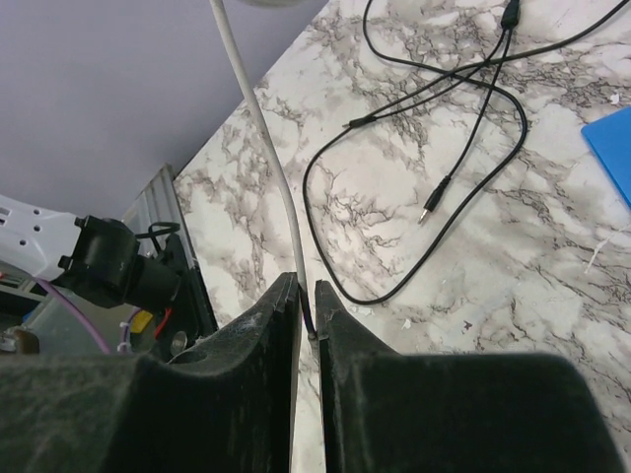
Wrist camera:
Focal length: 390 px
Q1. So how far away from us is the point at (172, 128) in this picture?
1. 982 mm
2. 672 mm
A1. 2.

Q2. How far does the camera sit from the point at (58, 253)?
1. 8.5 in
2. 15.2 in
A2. 2.

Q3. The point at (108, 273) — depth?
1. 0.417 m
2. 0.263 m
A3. 1.

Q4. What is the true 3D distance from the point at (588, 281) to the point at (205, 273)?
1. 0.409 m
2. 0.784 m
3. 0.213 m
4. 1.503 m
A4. 1.

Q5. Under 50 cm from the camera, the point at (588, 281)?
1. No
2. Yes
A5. 2.

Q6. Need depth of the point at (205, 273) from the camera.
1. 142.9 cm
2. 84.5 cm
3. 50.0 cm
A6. 3.

